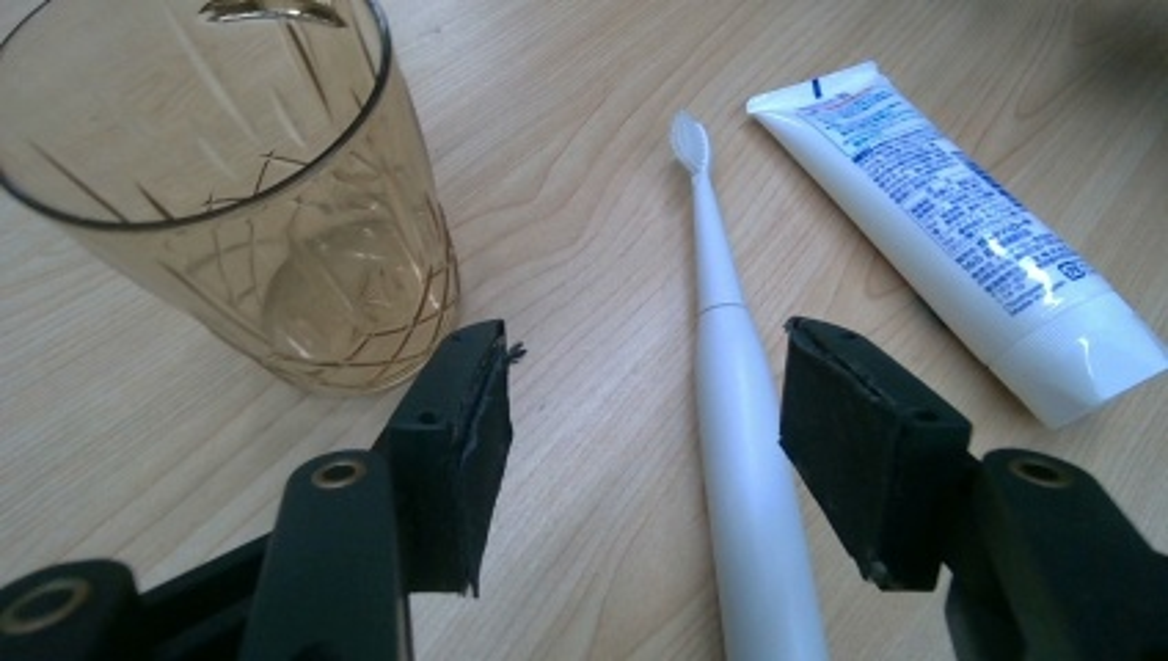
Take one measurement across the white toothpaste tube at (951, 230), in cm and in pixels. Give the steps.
Physical size ≈ 15.4 cm
Edges: (805, 84), (1117, 395)
Size in pixels = √((1117 − 805)² + (395 − 84)²) = 441 px
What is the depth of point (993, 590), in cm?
6.3
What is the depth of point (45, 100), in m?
0.12
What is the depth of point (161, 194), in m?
0.15
